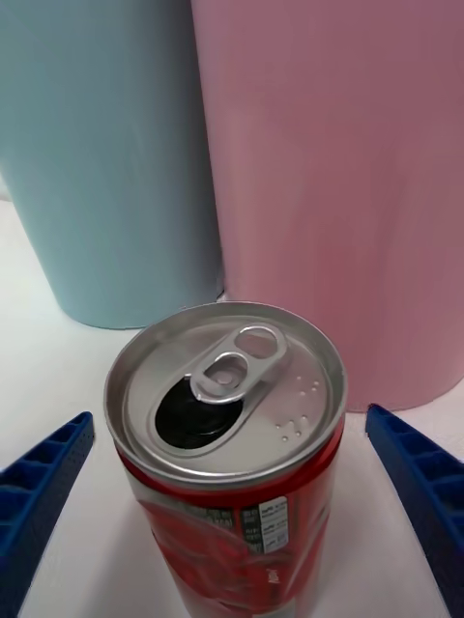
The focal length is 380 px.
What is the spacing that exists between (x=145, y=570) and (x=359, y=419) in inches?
4.69

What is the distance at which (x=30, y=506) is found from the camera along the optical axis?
0.095 meters

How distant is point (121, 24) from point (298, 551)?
213 mm

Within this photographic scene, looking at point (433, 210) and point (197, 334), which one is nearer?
point (197, 334)

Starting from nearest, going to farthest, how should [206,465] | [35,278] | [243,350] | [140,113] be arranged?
[206,465] → [243,350] → [140,113] → [35,278]

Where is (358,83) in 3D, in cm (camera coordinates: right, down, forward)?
(3.9, -6.9, 11.3)

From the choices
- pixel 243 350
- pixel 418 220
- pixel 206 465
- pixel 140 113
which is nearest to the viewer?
pixel 206 465

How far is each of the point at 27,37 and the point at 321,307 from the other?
17.7cm

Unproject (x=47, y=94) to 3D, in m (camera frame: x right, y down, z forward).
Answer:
(-0.087, -0.105, 0.180)

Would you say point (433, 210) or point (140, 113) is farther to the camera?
point (140, 113)

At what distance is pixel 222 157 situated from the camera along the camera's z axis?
164 millimetres

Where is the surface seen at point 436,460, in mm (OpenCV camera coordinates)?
(61, 43, 109)

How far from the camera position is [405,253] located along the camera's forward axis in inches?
5.64

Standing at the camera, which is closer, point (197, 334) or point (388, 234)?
point (197, 334)

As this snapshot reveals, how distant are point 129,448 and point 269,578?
50 millimetres

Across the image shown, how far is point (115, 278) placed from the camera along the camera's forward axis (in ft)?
0.799

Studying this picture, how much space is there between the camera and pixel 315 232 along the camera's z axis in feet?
0.486

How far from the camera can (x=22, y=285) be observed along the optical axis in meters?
0.335

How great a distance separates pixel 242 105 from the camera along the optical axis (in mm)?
138

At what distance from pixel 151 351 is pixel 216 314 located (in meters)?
0.020

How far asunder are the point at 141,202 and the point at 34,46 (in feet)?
0.274

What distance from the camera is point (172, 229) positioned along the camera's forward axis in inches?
9.25

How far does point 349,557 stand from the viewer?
14.3 centimetres
